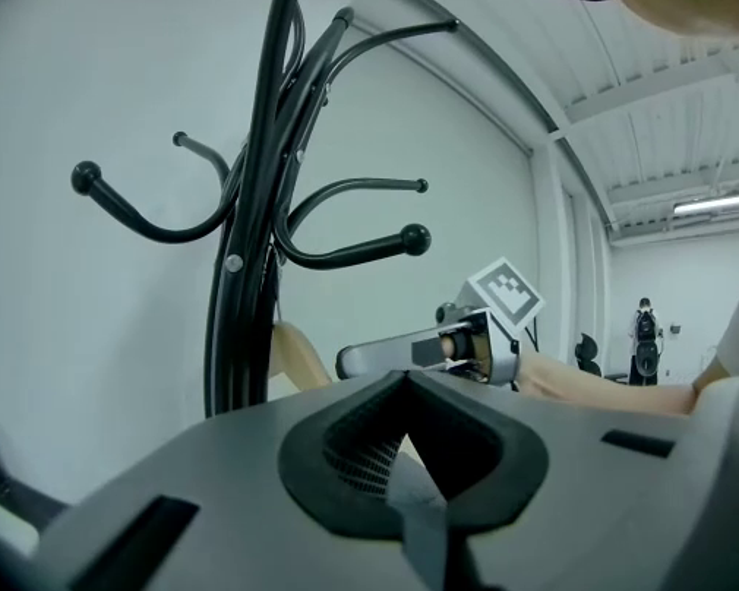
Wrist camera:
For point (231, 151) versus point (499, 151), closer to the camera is point (231, 151).
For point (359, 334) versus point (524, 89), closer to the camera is point (359, 334).
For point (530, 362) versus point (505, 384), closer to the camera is point (505, 384).
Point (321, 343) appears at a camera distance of 62.6cm.
